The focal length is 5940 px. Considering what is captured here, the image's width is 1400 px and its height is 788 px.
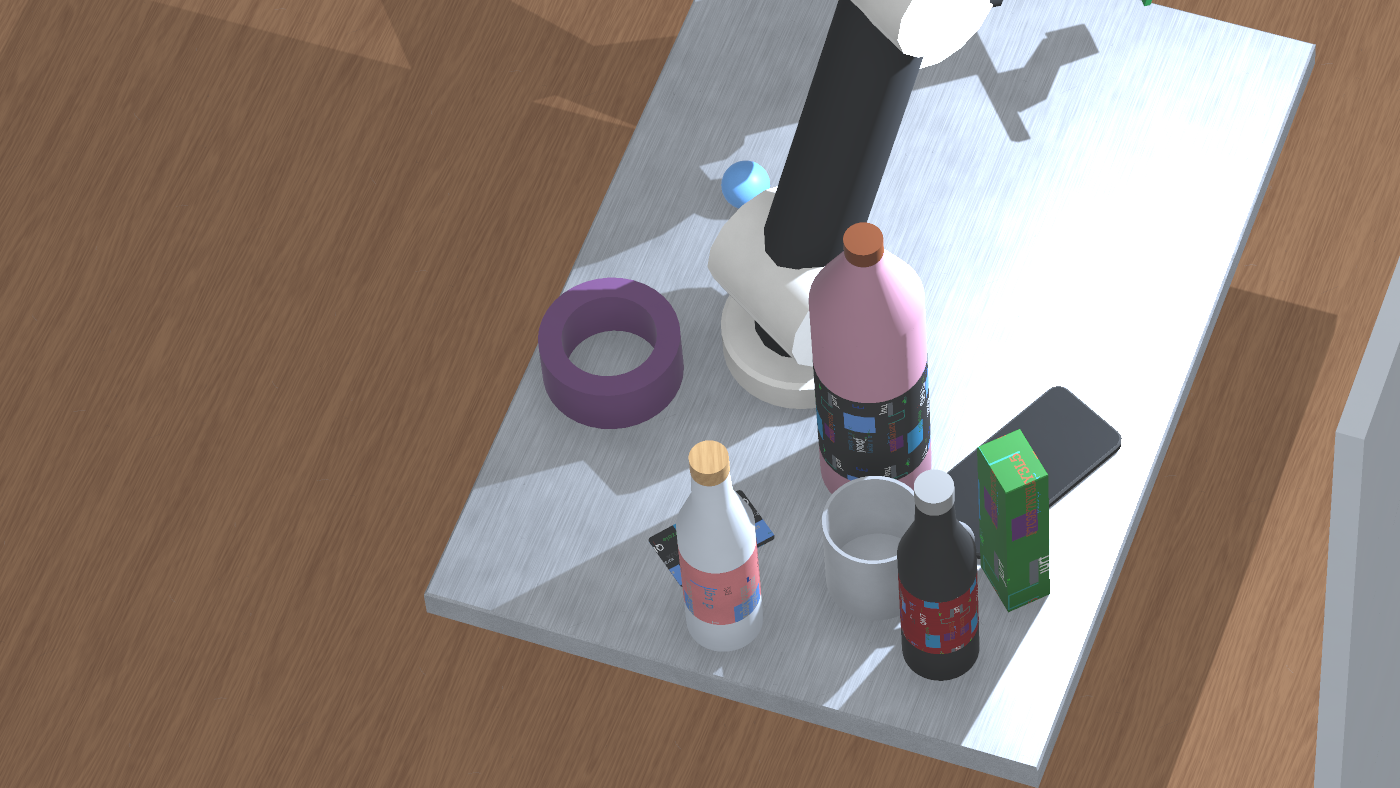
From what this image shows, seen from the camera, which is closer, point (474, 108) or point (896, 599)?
point (896, 599)

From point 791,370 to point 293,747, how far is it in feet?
3.198

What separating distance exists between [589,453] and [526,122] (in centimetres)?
121.1

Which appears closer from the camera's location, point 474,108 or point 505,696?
point 505,696

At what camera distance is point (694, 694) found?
5504 mm

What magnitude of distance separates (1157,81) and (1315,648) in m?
0.808

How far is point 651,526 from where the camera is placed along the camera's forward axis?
183.90 inches

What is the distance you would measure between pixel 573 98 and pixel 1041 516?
148.0 centimetres

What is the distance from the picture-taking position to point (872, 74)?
4489 millimetres

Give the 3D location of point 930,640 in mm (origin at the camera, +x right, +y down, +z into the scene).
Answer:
(176, 188, 4530)

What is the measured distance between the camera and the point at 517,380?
5709 millimetres

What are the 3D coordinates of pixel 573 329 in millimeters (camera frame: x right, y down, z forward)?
(-101, -52, 4748)

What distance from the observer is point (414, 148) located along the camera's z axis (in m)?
5.869

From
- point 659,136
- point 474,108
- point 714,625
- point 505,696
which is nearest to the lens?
point 714,625

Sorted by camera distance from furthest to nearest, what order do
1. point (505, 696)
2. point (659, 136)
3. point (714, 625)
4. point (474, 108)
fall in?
1. point (474, 108)
2. point (505, 696)
3. point (659, 136)
4. point (714, 625)

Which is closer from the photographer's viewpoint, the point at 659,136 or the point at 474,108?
the point at 659,136

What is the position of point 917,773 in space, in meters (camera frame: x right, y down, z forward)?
(0.199, 0.348, 5.445)

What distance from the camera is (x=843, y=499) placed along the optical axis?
15.072 feet

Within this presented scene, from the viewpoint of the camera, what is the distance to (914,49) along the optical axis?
444.8 centimetres

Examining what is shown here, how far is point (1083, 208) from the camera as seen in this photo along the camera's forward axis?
4.817 m

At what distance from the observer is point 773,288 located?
4.633 meters

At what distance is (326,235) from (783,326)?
1264 mm

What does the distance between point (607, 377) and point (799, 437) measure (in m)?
0.160
